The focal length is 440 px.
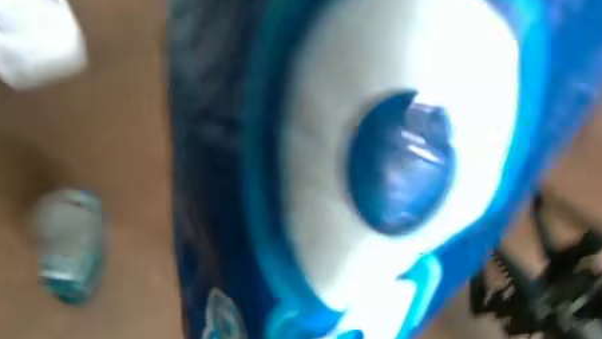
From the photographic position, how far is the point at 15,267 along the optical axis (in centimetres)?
37.6

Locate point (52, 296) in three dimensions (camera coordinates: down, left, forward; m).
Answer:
(0.117, 0.228, 0.379)

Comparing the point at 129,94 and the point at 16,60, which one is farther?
the point at 129,94

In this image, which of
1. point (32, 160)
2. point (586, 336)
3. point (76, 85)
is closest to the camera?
point (586, 336)

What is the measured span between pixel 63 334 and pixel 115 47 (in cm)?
31.4

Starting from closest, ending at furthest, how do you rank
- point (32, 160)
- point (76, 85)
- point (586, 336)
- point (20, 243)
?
point (586, 336)
point (20, 243)
point (32, 160)
point (76, 85)

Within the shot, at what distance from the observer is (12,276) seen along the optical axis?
37.3 cm

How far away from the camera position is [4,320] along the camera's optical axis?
358 mm

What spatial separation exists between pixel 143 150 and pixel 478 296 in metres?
0.36

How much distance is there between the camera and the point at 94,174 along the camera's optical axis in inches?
17.09

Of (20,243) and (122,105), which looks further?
(122,105)

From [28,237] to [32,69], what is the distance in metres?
0.18

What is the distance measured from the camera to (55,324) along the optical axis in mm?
372

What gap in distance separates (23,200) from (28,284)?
3.20 inches

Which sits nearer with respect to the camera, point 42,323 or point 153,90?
point 42,323

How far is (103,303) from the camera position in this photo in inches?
15.49

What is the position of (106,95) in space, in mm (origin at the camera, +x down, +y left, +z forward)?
(-81, 214, 469)

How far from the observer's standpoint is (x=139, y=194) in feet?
1.46

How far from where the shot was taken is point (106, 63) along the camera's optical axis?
0.48m

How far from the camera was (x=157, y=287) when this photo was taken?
0.42 m

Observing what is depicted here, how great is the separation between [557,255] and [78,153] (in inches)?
18.79

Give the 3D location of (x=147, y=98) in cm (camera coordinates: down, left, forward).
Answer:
(-8.0, 17.4, 48.7)

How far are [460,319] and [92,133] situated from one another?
19.19 inches
